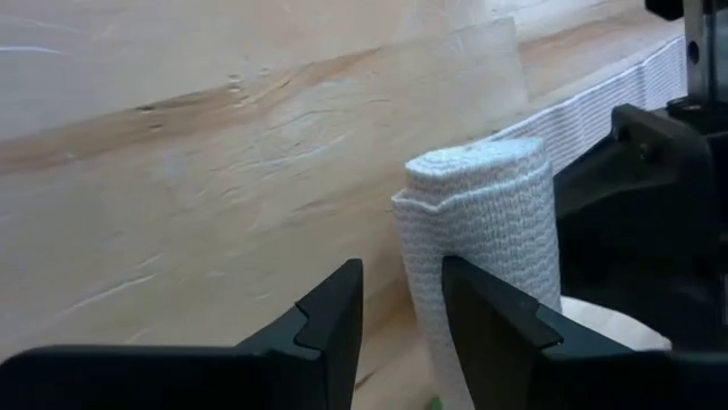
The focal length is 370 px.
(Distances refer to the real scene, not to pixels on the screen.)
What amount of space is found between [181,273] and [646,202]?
0.135 m

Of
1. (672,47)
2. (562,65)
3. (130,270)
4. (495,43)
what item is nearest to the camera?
(130,270)

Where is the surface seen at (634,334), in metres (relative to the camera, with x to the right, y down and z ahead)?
(0.226, 0.106, 0.309)

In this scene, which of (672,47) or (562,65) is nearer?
(562,65)

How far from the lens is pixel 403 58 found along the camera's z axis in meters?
0.146

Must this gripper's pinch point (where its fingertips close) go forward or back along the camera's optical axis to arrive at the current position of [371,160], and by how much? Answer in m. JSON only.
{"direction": "forward", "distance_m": 0.032}

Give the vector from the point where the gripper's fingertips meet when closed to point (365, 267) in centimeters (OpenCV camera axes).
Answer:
(-1.1, 0.4, 3.4)

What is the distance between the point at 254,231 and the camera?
117 millimetres

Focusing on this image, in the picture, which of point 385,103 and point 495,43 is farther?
point 495,43

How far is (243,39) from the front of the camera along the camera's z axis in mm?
111

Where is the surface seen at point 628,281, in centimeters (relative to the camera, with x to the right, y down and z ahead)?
(8.4, 2.3, 11.7)

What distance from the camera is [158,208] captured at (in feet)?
0.333

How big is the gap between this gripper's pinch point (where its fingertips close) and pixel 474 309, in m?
0.032

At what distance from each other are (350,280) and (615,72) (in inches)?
10.46

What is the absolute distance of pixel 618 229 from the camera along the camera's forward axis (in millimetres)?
111

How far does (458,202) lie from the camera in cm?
10.1

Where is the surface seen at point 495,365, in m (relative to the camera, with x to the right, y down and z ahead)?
(0.025, 0.031, 0.072)

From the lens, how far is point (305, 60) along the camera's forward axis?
0.403 ft

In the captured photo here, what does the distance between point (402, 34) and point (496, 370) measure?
0.409 ft

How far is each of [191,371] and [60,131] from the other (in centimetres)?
8.6

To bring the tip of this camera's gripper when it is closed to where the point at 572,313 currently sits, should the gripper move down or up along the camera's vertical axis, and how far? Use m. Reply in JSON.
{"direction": "down", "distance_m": 0.051}

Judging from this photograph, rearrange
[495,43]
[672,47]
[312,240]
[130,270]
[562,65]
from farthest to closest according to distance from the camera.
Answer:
[672,47], [562,65], [495,43], [312,240], [130,270]

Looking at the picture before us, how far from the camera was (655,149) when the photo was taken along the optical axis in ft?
0.347

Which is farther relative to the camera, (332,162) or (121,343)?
(332,162)

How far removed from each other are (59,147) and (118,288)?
3.8 centimetres

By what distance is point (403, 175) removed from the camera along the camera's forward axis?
0.494 feet

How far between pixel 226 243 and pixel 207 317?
0.023 meters
